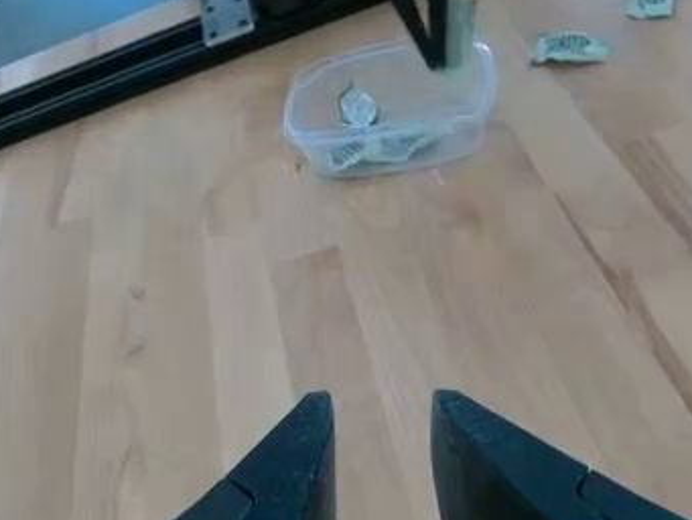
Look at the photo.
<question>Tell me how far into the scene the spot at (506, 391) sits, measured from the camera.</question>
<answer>34.3 centimeters.</answer>
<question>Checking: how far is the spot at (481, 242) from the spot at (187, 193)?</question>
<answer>24.2 centimeters.</answer>
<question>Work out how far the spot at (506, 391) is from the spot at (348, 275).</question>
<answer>12.9 centimeters.</answer>
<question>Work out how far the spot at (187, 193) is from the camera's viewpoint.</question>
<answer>52.3 centimeters.</answer>
